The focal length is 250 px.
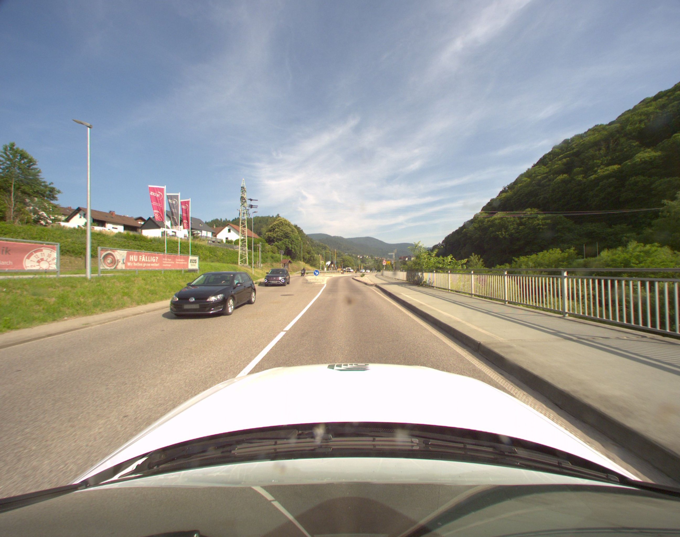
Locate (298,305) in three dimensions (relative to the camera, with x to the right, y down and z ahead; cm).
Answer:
(-188, 155, 1031)

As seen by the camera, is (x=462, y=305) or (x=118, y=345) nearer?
(x=118, y=345)

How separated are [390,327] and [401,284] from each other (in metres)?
14.4

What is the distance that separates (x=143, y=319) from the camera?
7.89 meters

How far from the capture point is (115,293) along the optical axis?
9782mm

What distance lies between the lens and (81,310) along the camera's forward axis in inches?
320

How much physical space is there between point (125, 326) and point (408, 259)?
762 inches

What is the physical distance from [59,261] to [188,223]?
797 inches

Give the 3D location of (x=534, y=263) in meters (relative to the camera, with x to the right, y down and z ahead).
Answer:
(36.89, -0.65, 49.63)

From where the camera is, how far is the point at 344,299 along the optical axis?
12.4 metres

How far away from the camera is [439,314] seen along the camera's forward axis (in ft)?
23.5

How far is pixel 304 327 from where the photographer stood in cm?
664

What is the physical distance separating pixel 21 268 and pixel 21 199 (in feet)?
141

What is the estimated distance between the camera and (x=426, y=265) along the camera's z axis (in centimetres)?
1998

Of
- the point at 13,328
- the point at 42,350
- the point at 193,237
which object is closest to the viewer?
the point at 42,350

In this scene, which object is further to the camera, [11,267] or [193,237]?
[193,237]

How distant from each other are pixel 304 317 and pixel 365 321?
195cm

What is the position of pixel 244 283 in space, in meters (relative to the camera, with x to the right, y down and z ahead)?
(-3.81, 0.62, 9.64)

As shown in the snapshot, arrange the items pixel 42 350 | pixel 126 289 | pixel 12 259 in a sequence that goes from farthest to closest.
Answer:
pixel 126 289 > pixel 12 259 > pixel 42 350

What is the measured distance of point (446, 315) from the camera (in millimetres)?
7056

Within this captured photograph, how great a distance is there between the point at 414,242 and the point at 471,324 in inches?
563

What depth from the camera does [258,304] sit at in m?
10.8

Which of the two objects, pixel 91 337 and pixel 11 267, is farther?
pixel 11 267
